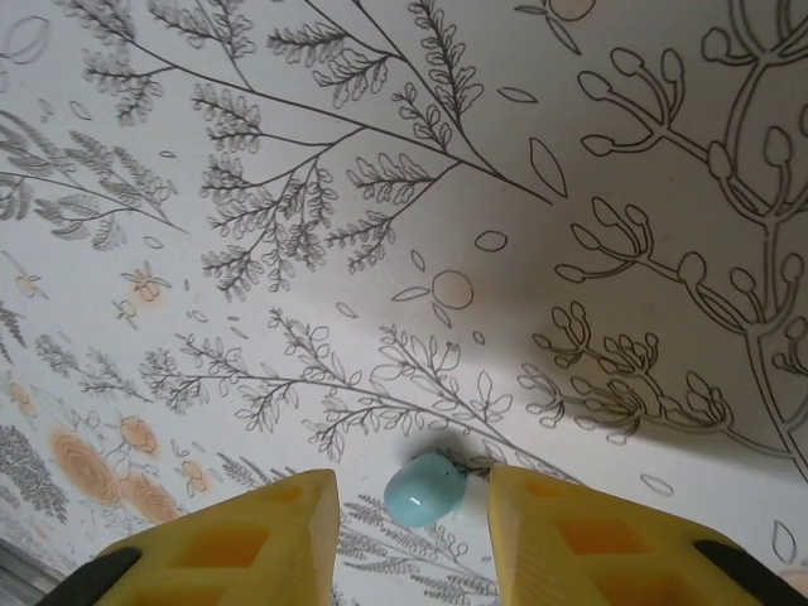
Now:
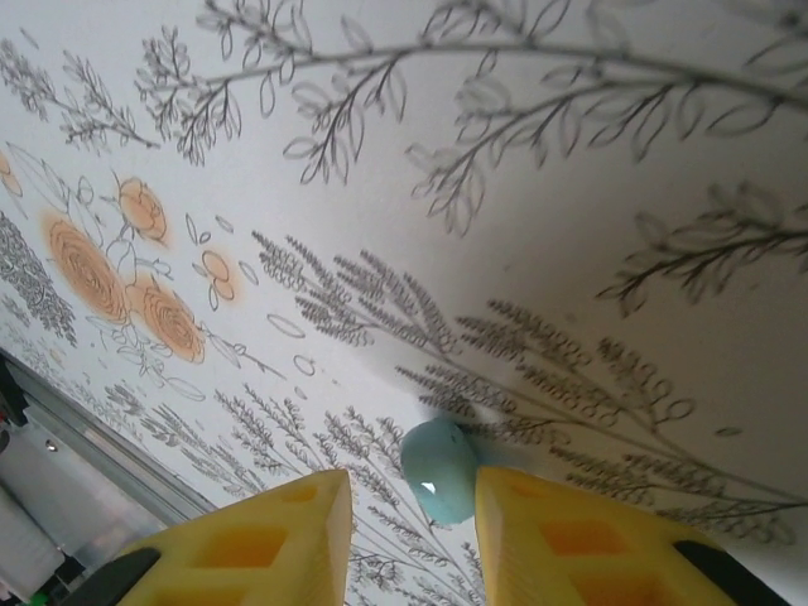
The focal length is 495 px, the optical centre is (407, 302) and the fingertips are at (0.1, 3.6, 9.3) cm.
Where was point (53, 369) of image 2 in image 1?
[37, 542]
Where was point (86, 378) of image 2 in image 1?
[71, 548]
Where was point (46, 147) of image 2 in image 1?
[64, 391]
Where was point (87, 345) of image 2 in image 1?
[77, 522]
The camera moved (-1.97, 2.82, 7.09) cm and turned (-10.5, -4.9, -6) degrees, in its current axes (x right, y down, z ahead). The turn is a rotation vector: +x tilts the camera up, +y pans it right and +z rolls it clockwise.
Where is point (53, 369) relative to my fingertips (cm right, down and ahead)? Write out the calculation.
Same point in image 1: (37, 542)
Lens distortion: small
With the camera's turn undone = (37, 542) rotated by (10.5, 4.9, 6) degrees = (102, 396)
Parallax in x = 102 − 53 = 49 px
Pixels from centre = 102 − 407 = -305 px
Depth = (focal length × move right − pixels from centre × move ahead) ÷ parallax = (495 × (-1.97) − (-305) × 7.09) ÷ 49 = (-975.15 − (-2162.45)) ÷ 49 = 1187.3 ÷ 49 = 24.2 cm
Right of the camera ≈ -17.6 cm
Down from the camera ≈ 3.3 cm
Offset = (right, down, depth) − fingertips = (-17.6, 3.3, 24.2) − (0.1, 3.6, 9.3) = (-17.7, -0.3, 14.9) cm
Between the fingers? no
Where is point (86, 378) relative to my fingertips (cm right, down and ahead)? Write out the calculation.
Same point in image 1: (71, 548)
Lens distortion: small
With the camera's turn undone = (71, 548) rotated by (10.5, 4.9, 6) degrees = (131, 405)
Parallax in x = 131 − 86 = 45 px
Pixels from centre = 131 − 407 = -276 px
Depth = (focal length × move right − pixels from centre × move ahead) ÷ parallax = (495 × (-1.97) − (-276) × 7.09) ÷ 45 = (-975.15 − (-1956.84)) ÷ 45 = 981.69 ÷ 45 = 21.8 cm
Right of the camera ≈ -14.3 cm
Down from the camera ≈ 3.4 cm
Offset = (right, down, depth) − fingertips = (-14.3, 3.4, 21.8) − (0.1, 3.6, 9.3) = (-14.4, -0.2, 12.5) cm
Between the fingers? no
